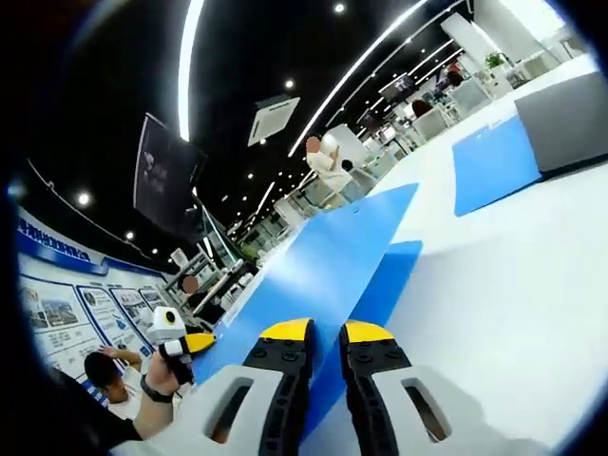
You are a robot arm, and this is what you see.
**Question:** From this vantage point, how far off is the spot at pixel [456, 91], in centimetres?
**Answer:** 155.2 cm

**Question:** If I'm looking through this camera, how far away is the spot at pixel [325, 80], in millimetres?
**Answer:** 3235 mm

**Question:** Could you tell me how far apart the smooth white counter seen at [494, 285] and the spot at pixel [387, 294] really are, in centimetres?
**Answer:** 11.9 cm

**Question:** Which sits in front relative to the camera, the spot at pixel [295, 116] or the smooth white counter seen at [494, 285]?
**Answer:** The smooth white counter seen at [494, 285]

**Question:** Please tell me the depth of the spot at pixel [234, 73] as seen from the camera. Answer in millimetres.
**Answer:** 1797 mm

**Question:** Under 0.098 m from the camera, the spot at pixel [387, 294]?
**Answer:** No

